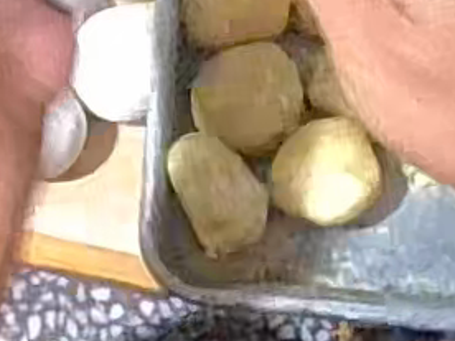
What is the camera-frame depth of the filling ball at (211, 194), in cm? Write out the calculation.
Edge pixels: (190, 132), (245, 247)
Real size parallel to the image plane ≈ 5.7 cm
Size in pixels = √((245 - 190)² + (247 - 132)²) = 127 px
Focal length ≈ 970 px
Distance from the camera = focal length · real size / size in pixels = 970 · 5.7 / 127 = 43.5 cm
